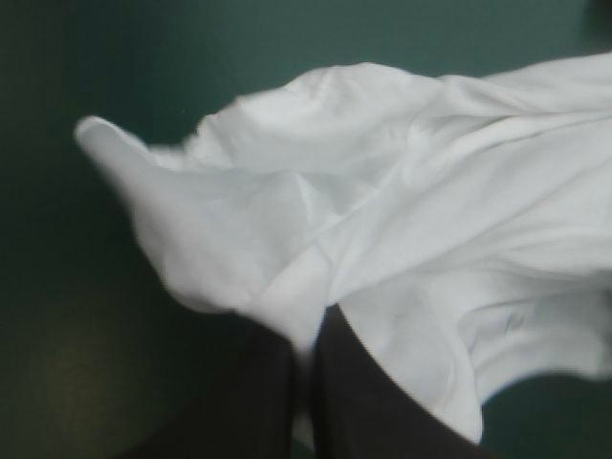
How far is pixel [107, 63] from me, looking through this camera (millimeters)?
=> That's 290 mm.
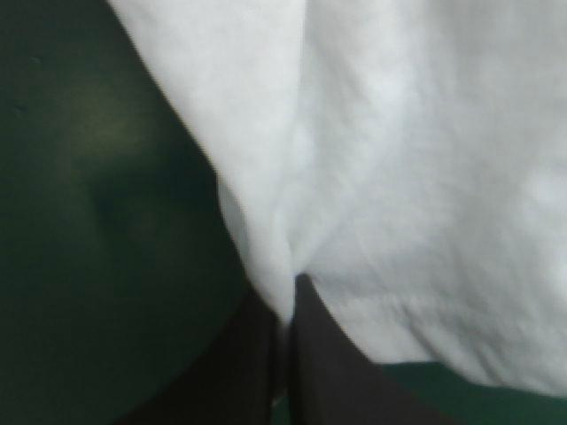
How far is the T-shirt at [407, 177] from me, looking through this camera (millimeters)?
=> That's 111 mm.
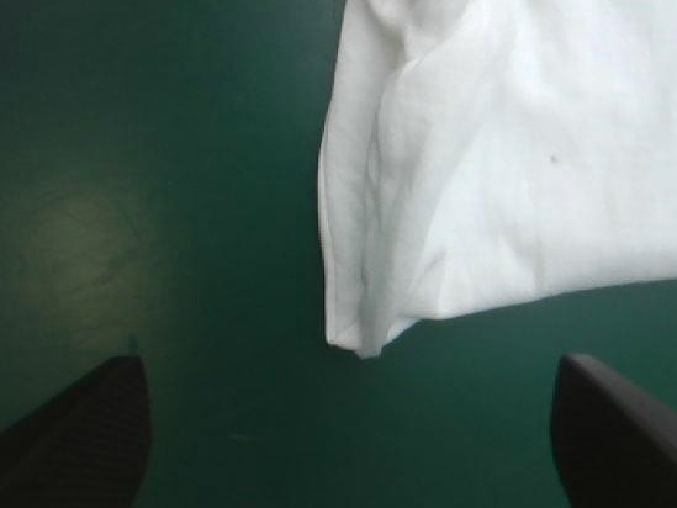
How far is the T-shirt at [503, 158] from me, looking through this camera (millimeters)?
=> That's 196 mm.
